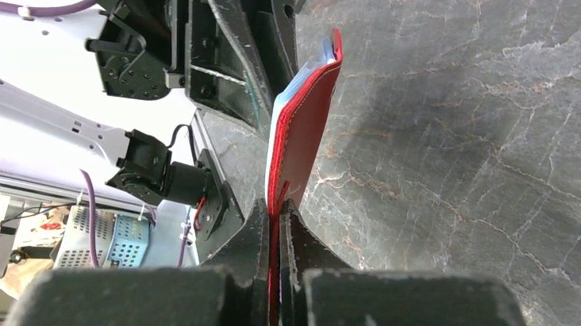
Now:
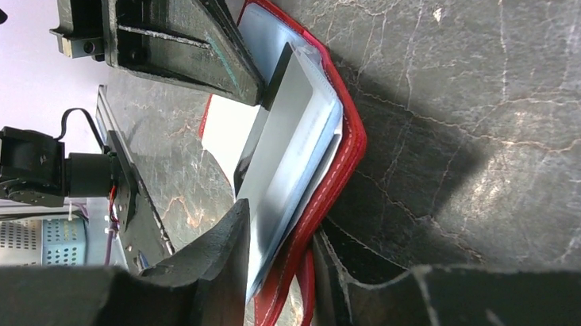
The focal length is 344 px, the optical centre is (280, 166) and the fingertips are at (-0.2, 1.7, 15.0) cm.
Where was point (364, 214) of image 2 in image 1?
[492, 259]
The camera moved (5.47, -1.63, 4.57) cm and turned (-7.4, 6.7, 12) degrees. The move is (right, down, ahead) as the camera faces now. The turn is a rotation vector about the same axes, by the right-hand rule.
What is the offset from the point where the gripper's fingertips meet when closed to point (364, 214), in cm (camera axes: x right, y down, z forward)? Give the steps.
In image 1: (492, 259)
Lens distortion: small
Without the rotation = (492, 259) rotated by (7.4, -6.7, -12) degrees = (446, 171)
Shift in x = 446 - 364 = 82 px
Pixels from centre = 446 - 280 = 166 px
Depth = (focal length * move right - pixels from centre * move ahead) / shift = (344 * 5.47 - 166 * 4.57) / 82 = (1881.68 - 758.62) / 82 = 1123.06 / 82 = 13.7 cm
Right of the camera = (x - centre x) * depth / focal length = (364 - 280) * 13.7 / 344 = 3.3 cm
Down from the camera = (y - centre y) * depth / focal length = (214 - 166) * 13.7 / 344 = 1.9 cm
Offset = (right, down, depth) - fingertips = (3.3, 1.9, 13.7) - (-0.2, 1.7, 15.0) = (3.5, 0.2, -1.3) cm
Between the fingers? maybe
